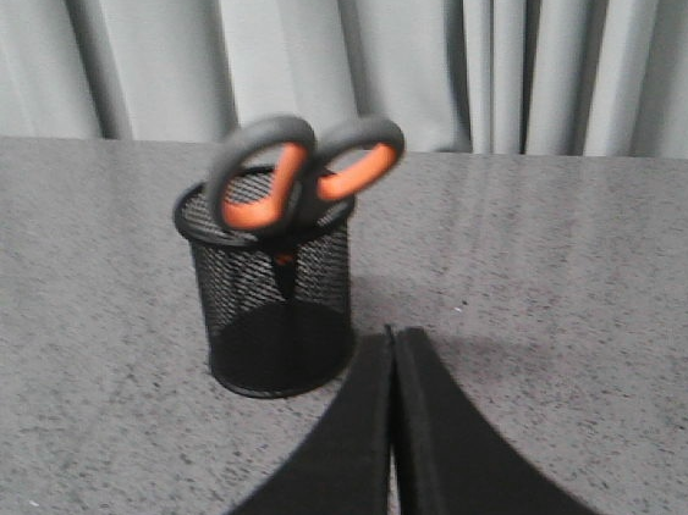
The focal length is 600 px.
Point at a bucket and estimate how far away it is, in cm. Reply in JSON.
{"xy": [271, 289], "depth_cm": 27.7}
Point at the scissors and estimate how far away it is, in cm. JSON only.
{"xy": [300, 173], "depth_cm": 22.8}
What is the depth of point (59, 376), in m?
0.325
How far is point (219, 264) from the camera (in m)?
0.271
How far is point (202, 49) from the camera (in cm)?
61.8
